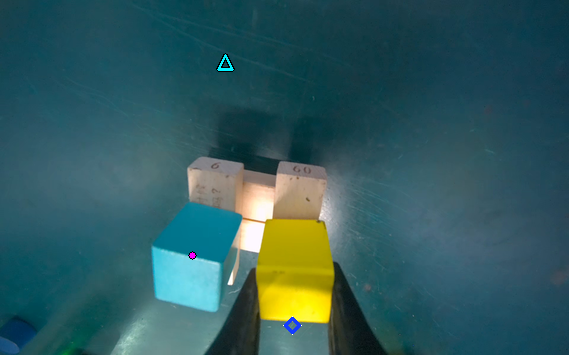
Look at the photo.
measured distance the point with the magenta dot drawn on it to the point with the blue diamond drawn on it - 0.158 m
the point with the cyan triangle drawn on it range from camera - 0.106 m
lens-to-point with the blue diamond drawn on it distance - 0.186 m
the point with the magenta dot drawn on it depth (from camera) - 0.079 m
